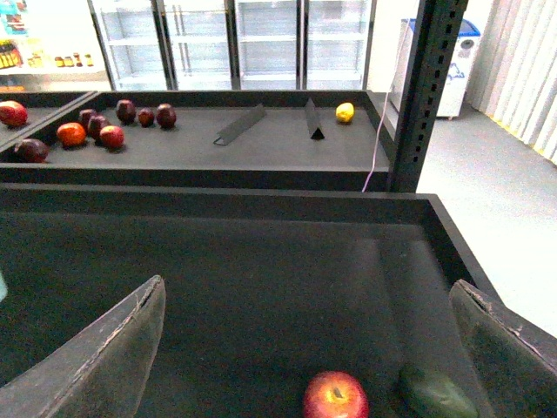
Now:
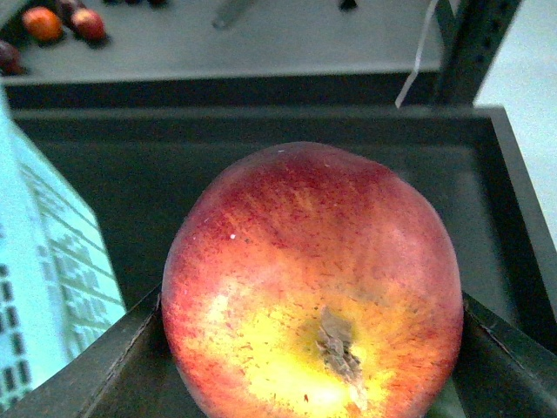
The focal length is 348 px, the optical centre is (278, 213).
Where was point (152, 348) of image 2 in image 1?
on the gripper
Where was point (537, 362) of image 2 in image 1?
on the gripper
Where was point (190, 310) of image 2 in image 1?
moved
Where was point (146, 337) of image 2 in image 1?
on the gripper
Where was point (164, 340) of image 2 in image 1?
on the gripper
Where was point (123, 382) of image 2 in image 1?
on the gripper
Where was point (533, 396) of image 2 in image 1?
on the gripper
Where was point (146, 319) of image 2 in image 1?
on the gripper
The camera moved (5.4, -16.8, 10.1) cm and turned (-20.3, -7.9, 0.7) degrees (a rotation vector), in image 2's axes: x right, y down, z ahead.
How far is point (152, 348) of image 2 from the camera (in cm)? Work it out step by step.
Match in image 1: it moves with the camera, so can't triangulate
Estimated depth ~ 7.5 cm
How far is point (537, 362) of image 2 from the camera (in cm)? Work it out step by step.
Match in image 1: it moves with the camera, so can't triangulate
Estimated depth ~ 6.7 cm
